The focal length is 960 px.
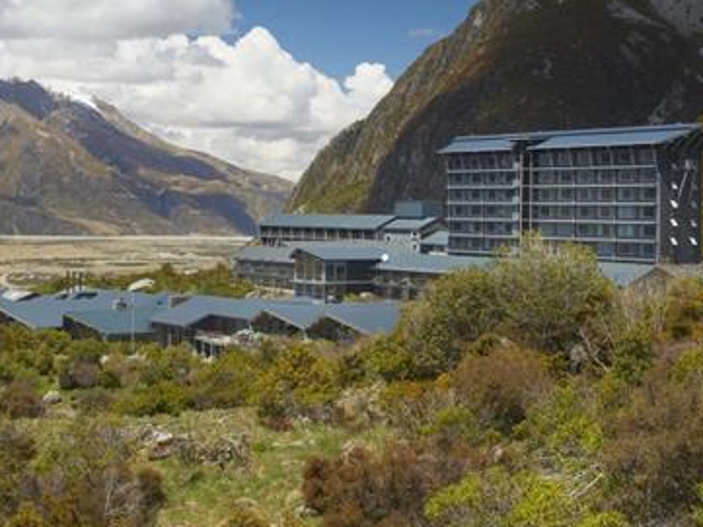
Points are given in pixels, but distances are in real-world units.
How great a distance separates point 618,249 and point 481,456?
45717mm

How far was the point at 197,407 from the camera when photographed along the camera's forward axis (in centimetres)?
4274

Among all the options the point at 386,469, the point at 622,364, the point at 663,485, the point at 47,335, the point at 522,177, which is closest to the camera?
the point at 663,485

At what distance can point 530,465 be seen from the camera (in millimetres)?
26751

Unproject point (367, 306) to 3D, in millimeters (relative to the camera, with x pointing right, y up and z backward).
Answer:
(885, -2621, -59981)

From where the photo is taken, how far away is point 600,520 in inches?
770

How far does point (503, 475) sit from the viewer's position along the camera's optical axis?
24.4 meters

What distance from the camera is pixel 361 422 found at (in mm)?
38043

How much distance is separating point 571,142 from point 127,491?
183 feet

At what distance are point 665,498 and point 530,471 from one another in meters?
4.28

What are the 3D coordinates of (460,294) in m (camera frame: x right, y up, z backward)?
(4.93, -1.39, -44.99)

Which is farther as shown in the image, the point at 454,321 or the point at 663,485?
the point at 454,321

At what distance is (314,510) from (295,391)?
42.5ft

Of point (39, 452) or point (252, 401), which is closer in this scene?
point (39, 452)

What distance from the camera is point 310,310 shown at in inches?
2373

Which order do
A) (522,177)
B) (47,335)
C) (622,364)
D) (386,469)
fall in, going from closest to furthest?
(386,469), (622,364), (47,335), (522,177)

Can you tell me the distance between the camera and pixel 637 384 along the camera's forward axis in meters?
33.6

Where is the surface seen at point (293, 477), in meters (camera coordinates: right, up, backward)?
(-1.94, -6.91, -31.46)

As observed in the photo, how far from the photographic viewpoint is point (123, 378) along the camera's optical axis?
5000cm

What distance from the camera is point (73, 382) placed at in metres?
48.4

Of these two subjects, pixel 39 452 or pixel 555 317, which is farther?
pixel 555 317

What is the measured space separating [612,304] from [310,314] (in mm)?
21460

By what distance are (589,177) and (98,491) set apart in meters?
55.0
